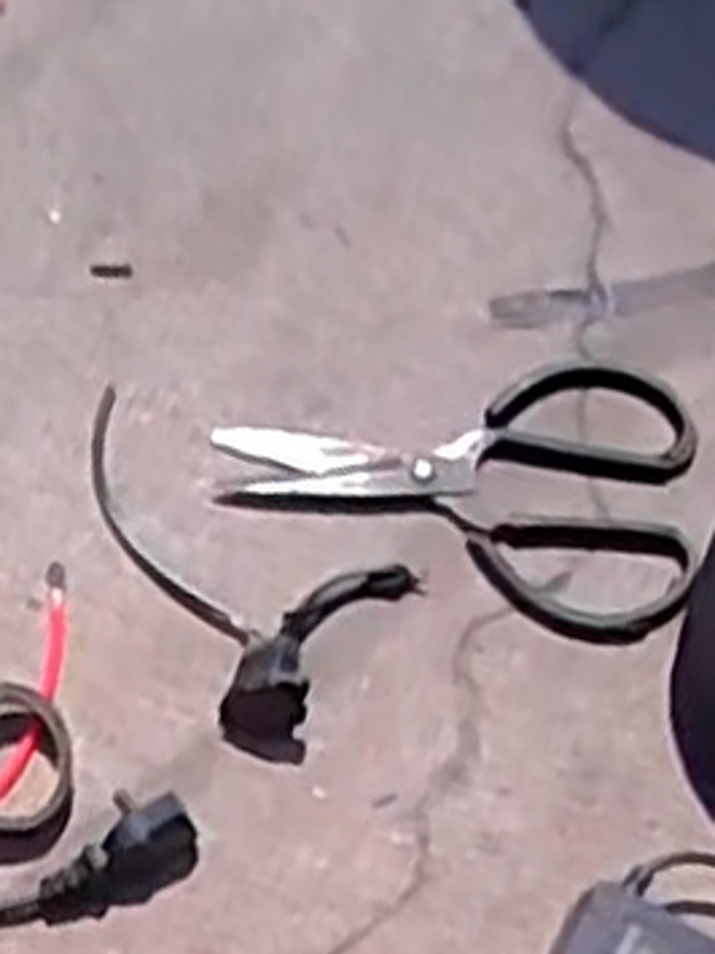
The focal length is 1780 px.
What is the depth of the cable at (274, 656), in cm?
78.4
